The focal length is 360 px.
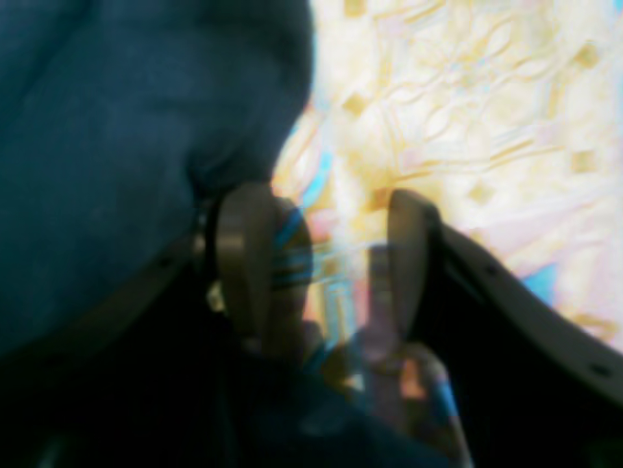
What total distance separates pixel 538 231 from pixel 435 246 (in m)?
0.058

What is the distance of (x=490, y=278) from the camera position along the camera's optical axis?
7.3 centimetres

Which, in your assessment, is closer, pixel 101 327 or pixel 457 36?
pixel 101 327

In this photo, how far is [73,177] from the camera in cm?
12.7

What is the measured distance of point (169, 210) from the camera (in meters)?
0.123

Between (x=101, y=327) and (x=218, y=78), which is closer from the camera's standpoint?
(x=101, y=327)

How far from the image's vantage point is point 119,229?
12.7cm

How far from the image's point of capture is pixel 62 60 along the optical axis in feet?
0.414

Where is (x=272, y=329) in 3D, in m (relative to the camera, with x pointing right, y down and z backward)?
(-0.014, 0.035, -0.131)

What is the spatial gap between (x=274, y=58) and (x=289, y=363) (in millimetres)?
106

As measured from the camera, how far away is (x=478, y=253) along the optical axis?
0.083 m

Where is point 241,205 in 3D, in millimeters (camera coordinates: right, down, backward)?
(-17, -7, -87)

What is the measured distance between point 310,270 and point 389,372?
0.151ft

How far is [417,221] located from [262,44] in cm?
7.8

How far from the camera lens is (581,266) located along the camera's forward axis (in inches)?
4.54

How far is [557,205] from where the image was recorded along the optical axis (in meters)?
0.115

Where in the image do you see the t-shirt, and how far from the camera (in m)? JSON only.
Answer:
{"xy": [71, 162], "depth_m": 0.127}

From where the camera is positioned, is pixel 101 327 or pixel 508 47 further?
pixel 508 47
